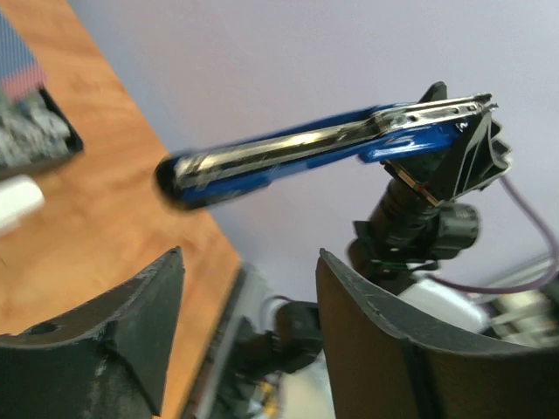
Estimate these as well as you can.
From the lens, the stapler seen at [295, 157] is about 0.211 m away.
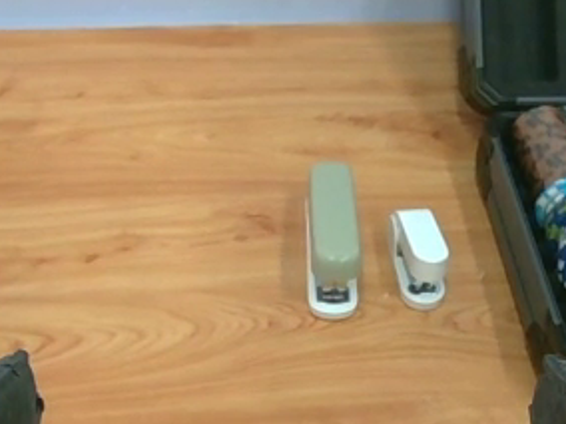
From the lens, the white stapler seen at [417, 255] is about 0.500 m away.
